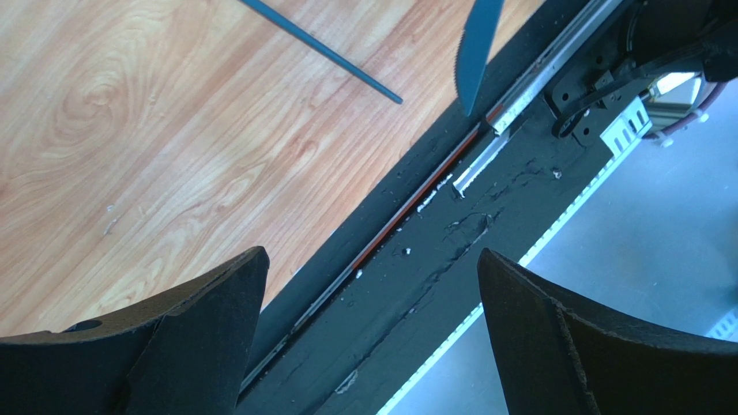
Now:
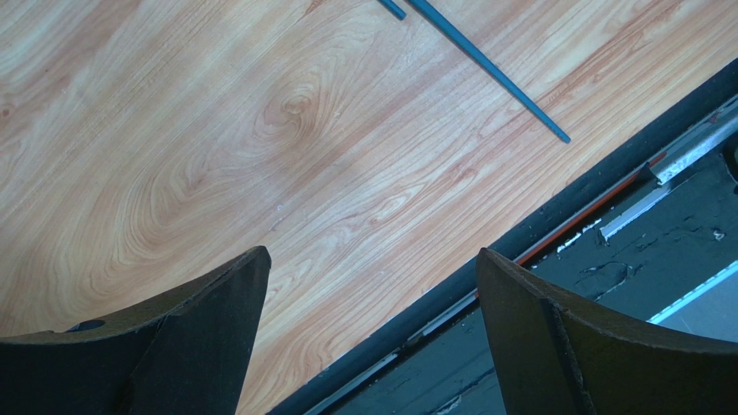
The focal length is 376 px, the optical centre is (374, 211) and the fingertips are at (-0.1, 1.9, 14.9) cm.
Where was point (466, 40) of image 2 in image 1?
[274, 12]
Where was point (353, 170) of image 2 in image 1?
[184, 158]
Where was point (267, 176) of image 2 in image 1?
[87, 175]
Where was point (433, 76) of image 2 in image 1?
[248, 50]
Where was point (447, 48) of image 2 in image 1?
[256, 20]
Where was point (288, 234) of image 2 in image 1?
[128, 235]
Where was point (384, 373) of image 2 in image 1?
[273, 363]
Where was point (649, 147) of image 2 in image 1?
[485, 101]
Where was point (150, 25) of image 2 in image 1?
out of view
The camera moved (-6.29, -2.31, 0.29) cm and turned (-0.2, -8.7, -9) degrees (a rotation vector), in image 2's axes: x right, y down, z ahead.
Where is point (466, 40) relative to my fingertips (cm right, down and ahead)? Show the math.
Match in image 1: (274, 12)
Lens distortion: small
With the camera's turn undone = (274, 12) rotated by (0.2, 8.7, 9) degrees = (364, 6)
Disparity in x = 364 - 466 = -102 px
Pixels from centre = 364 - 374 = -10 px
Depth = (focal length · move right - pixels from centre · move ahead) / disparity = (376 · (-6.29) - (-10) · 0.29) / (-102) = (-2365.04 - (-2.9)) / (-102) = -2362.14 / (-102) = 23.2 cm
Right of the camera = (x - centre x) · depth / focal length = (466 - 374) · 23.2 / 376 = 5.7 cm
Down from the camera = (y - centre y) · depth / focal length = (40 - 211) · 23.2 / 376 = -10.6 cm
Offset = (right, down, depth) - fingertips = (5.7, -10.6, 23.2) - (-0.1, 1.9, 14.9) = (5.8, -12.5, 8.3) cm
Between the fingers? no
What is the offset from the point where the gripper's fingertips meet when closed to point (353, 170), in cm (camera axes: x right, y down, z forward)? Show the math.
Match in image 1: (184, 158)
Lens distortion: small
With the camera's turn undone = (184, 158) rotated by (0.2, 8.7, 9) degrees = (261, 137)
Disparity in x = 261 - 353 = -92 px
Pixels from centre = 261 - 374 = -113 px
Depth = (focal length · move right - pixels from centre · move ahead) / disparity = (376 · (-6.29) - (-113) · 0.29) / (-92) = (-2365.04 - (-32.77)) / (-92) = -2332.27 / (-92) = 25.4 cm
Right of the camera = (x - centre x) · depth / focal length = (353 - 374) · 25.4 / 376 = -1.4 cm
Down from the camera = (y - centre y) · depth / focal length = (170 - 211) · 25.4 / 376 = -2.8 cm
Offset = (right, down, depth) - fingertips = (-1.4, -2.8, 25.4) - (-0.1, 1.9, 14.9) = (-1.3, -4.7, 10.5) cm
Between the fingers? no
